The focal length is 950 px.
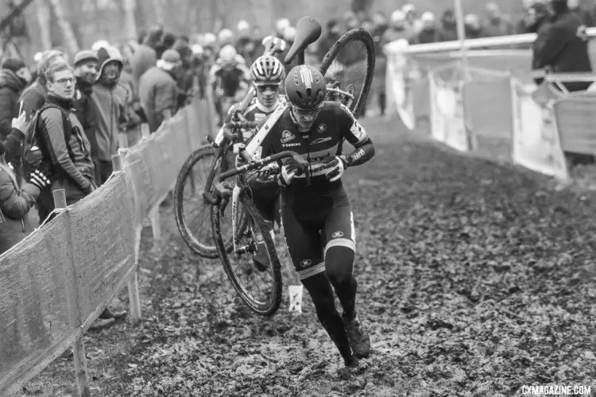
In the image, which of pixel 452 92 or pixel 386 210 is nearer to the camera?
pixel 386 210

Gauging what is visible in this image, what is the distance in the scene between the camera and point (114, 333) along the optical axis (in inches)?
342

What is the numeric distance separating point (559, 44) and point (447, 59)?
6.44m

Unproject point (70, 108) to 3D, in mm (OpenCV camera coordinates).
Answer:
(-2037, -807, 8469)

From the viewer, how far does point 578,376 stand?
262 inches

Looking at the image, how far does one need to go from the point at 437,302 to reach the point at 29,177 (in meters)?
3.94

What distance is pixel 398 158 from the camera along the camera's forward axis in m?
18.7

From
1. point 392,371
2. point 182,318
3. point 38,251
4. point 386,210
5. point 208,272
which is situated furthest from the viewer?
point 386,210

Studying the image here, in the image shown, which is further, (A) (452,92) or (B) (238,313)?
(A) (452,92)

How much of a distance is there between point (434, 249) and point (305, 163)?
452cm

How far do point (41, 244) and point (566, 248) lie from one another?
6431 mm

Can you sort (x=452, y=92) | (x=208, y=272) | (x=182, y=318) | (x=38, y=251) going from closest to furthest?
(x=38, y=251) → (x=182, y=318) → (x=208, y=272) → (x=452, y=92)

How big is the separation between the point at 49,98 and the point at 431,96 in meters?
13.8

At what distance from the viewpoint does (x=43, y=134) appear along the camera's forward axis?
8227 mm

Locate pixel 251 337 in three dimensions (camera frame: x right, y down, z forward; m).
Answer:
(-0.41, 1.24, 8.44)

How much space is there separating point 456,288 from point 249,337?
227 cm

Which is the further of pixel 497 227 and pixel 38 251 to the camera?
pixel 497 227

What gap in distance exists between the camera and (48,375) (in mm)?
7586

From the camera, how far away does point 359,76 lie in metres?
9.98

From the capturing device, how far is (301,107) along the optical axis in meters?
7.09

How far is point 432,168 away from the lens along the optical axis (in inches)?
671

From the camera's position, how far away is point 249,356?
7.90 meters

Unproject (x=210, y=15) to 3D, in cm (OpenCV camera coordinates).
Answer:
(-468, -976, 5041)
